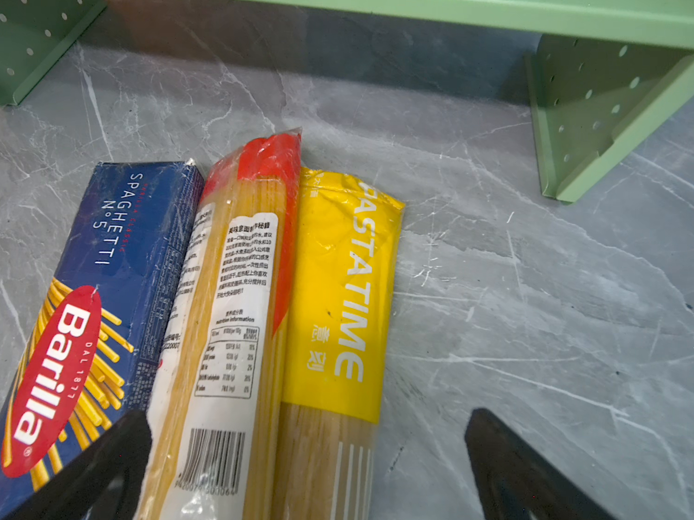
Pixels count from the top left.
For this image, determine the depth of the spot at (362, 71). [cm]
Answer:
31.2 cm.
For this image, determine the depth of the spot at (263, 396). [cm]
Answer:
13.9 cm.
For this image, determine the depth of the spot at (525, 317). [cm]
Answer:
22.1 cm.
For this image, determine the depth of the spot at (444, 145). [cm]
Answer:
27.8 cm.
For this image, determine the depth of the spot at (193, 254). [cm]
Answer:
18.6 cm.
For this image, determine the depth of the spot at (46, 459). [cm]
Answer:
12.8 cm.
